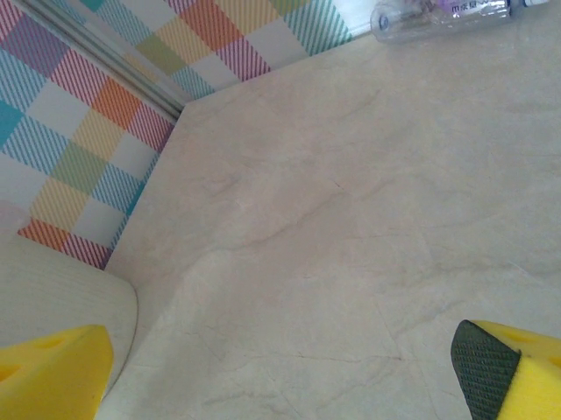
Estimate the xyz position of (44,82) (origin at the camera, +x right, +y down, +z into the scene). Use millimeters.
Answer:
(-466, -259, 685)

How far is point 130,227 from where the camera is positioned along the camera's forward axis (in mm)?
720

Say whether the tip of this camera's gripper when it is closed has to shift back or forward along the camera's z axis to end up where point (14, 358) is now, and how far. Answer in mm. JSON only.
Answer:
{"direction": "back", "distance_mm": 21}

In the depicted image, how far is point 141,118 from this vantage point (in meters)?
0.833

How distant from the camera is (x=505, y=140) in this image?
30.5 centimetres

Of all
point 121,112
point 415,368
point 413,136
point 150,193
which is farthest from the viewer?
point 121,112

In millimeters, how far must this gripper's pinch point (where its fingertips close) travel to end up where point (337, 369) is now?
245

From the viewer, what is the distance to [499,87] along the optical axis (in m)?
0.332

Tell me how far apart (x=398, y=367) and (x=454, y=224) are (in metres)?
0.131

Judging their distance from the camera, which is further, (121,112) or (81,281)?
(121,112)

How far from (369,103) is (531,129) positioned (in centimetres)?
18.6

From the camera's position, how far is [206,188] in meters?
0.596

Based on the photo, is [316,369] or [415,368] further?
[316,369]

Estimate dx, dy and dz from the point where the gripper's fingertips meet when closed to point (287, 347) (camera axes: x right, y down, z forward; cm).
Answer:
(0.9, 10.4, 25.7)

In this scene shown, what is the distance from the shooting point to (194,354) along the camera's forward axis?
42.8 cm

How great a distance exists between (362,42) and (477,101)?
0.227 meters

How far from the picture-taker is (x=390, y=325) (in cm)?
29.5

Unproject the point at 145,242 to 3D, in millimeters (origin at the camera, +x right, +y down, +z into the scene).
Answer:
(-245, 59, 645)

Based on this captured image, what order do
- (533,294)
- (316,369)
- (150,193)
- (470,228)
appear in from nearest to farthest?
(533,294)
(470,228)
(316,369)
(150,193)

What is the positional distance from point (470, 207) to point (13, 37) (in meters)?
0.822

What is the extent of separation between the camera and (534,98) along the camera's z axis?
0.306m

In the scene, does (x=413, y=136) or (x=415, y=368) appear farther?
(x=413, y=136)

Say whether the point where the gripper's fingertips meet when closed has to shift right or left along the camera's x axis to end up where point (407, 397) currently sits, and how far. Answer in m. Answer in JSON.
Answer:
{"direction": "right", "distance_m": 0.099}

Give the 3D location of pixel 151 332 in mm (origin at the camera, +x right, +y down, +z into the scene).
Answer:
(-185, 180, 505)

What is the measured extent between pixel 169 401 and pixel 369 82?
0.478 m

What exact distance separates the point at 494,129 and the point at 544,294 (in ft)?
0.511

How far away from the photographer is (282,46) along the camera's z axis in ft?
1.933
